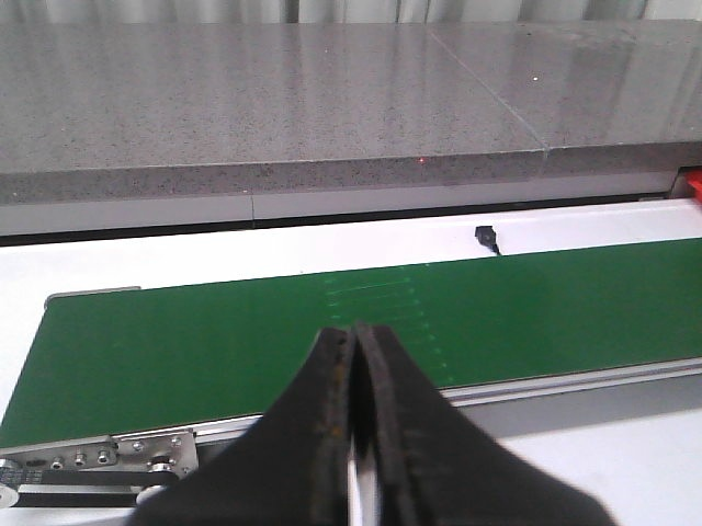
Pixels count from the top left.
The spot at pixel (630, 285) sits 0.502 m from the camera.
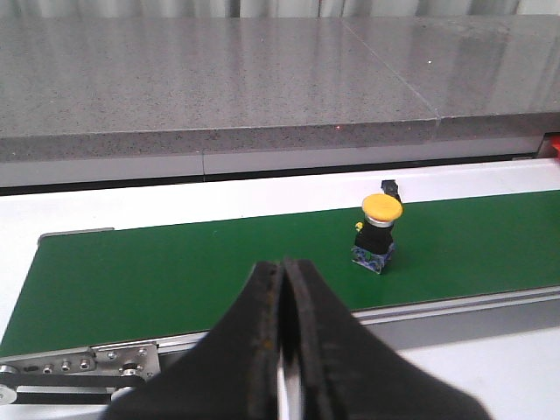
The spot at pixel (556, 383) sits 0.416 m from the camera.
